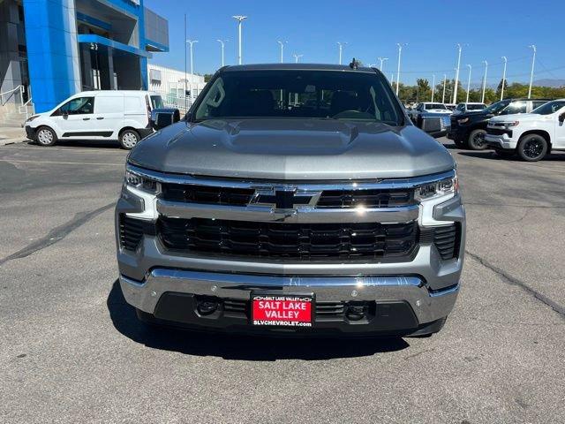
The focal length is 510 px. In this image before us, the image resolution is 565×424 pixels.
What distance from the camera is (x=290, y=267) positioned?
8.95ft

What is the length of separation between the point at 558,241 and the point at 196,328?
5231mm

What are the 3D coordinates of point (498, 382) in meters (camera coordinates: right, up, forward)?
(1.31, -1.03, 3.07)

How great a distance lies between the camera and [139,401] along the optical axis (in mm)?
2832

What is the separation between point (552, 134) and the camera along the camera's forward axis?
14.7 m

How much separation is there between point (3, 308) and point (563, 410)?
395cm

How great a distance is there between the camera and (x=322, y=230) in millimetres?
2748

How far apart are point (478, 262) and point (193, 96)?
49.4 metres

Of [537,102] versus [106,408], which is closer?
[106,408]

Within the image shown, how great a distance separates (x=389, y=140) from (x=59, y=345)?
257cm

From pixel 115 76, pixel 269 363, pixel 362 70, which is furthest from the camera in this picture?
pixel 115 76

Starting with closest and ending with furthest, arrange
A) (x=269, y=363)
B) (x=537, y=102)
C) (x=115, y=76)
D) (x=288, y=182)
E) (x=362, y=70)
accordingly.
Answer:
(x=288, y=182)
(x=269, y=363)
(x=362, y=70)
(x=537, y=102)
(x=115, y=76)

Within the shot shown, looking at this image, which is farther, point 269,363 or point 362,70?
point 362,70

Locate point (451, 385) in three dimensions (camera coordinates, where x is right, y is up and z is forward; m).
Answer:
(1.01, -1.04, 3.04)

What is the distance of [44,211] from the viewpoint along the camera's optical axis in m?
7.48

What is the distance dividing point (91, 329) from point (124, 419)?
1.18 meters

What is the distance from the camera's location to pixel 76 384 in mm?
2979

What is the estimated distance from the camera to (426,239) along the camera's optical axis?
284cm

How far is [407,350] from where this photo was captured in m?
3.46

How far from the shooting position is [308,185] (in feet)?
8.81

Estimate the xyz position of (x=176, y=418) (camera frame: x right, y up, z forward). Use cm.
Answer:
(-57, -110, 270)

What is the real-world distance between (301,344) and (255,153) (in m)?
1.47

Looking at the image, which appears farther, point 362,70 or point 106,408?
point 362,70
